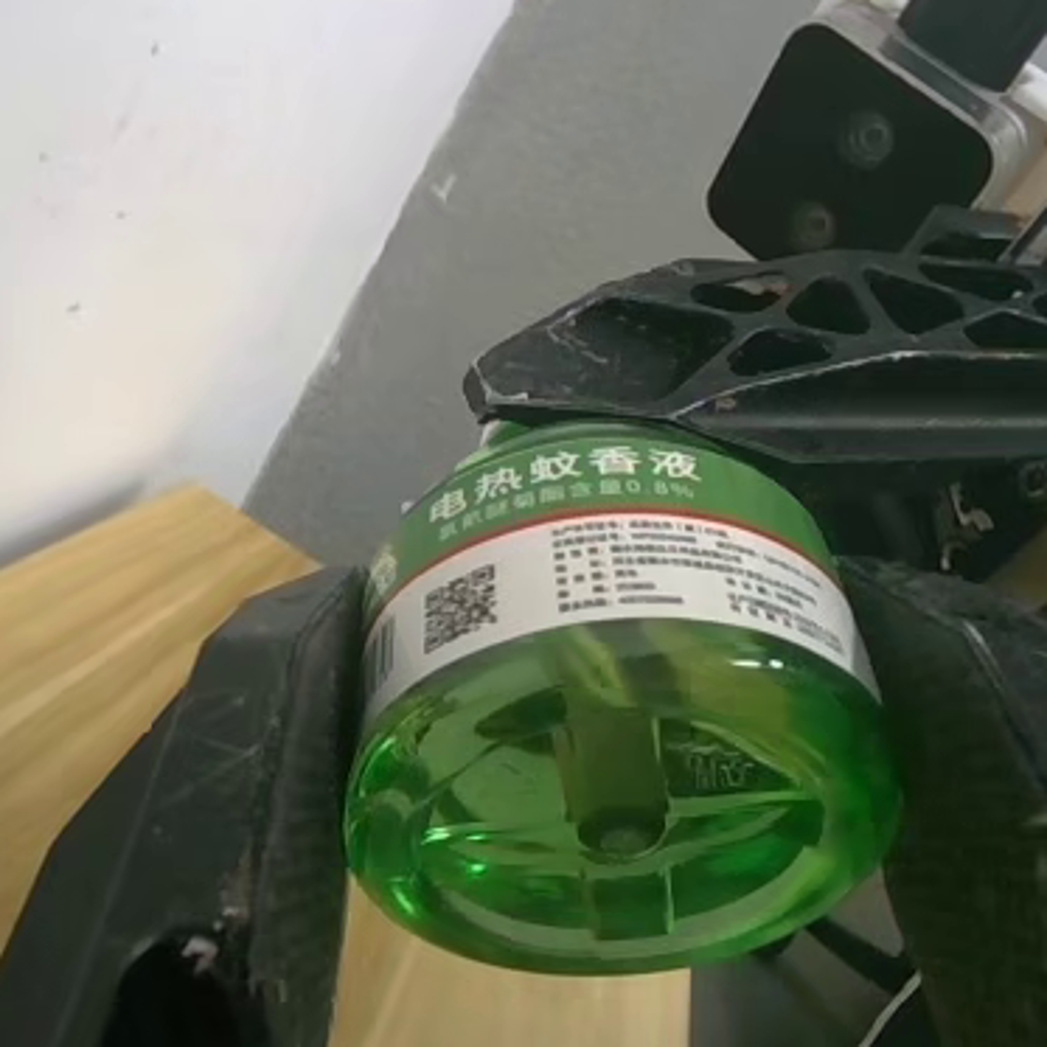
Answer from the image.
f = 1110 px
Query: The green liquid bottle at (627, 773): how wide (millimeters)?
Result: Around 37 mm
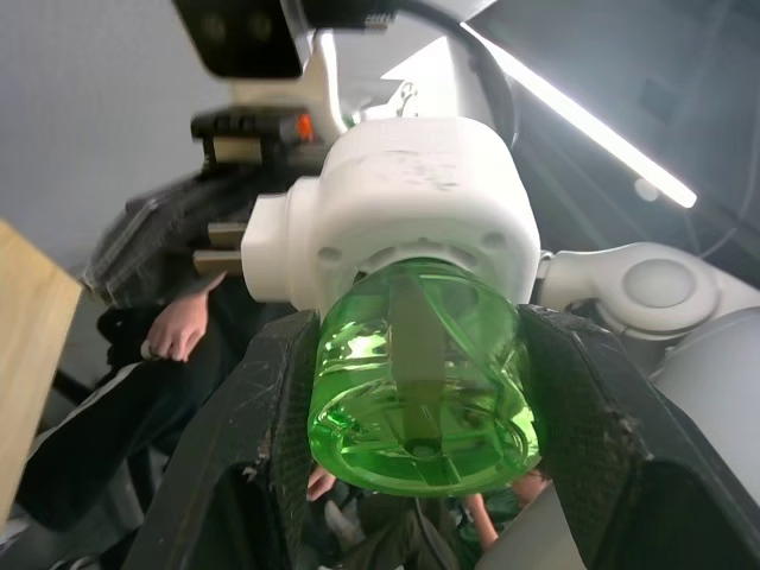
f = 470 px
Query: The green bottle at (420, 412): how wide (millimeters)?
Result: Around 39 mm
